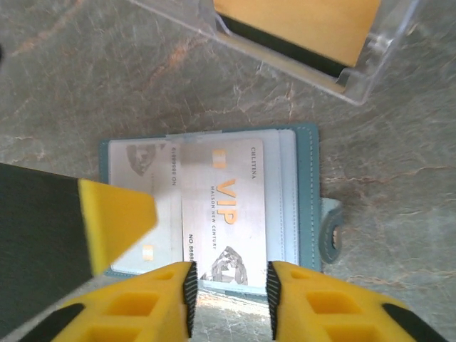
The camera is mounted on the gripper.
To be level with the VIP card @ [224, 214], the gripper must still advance 0.07 metres.
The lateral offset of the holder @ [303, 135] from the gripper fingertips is 0.04 metres to the right.
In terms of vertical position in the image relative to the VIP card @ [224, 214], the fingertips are further down.
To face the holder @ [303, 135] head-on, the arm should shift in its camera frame up.
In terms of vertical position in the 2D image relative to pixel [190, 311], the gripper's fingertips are further up.
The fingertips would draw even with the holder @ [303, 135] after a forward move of 0.08 metres.
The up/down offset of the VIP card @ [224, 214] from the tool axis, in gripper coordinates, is 0.03 metres down.
